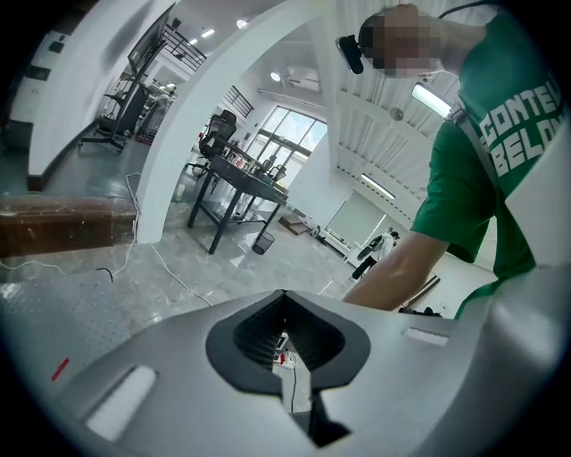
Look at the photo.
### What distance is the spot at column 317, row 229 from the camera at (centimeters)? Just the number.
505.6

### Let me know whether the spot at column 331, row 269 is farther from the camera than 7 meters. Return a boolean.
False

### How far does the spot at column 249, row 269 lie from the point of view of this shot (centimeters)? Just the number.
142.5

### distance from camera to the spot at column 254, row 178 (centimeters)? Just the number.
105.8

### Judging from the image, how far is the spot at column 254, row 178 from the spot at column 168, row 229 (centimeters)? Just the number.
99.7

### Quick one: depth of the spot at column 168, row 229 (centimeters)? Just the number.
108.7

